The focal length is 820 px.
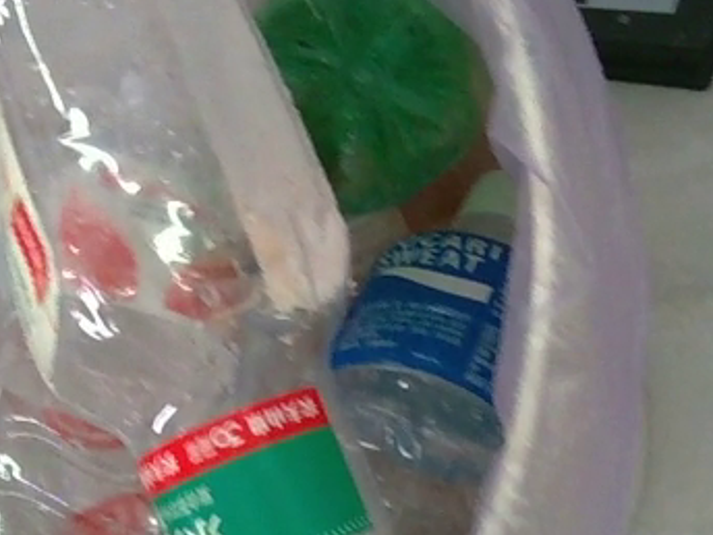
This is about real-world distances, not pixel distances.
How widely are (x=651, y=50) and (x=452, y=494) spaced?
0.962 ft

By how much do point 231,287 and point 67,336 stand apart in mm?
30

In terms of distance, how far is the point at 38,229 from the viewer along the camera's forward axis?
140mm

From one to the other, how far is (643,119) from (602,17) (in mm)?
56

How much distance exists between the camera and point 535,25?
0.133m

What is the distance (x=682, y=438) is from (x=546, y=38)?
297 millimetres

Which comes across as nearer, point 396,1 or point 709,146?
point 396,1

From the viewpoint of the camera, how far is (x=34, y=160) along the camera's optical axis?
0.143 m

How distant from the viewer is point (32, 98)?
146mm

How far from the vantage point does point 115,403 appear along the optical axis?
141 mm

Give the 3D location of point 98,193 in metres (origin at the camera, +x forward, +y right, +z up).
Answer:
(0.142, -0.046, 0.013)

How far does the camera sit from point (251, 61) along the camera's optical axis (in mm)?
161

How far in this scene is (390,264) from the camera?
0.227 m

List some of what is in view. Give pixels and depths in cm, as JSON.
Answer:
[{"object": "blue label", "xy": [430, 303], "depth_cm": 21.0}]

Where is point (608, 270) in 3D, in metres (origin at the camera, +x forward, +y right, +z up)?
(0.125, 0.037, -0.001)

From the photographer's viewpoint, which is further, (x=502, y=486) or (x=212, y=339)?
(x=212, y=339)

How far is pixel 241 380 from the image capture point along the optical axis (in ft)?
0.465

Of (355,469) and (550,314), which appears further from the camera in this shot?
(355,469)
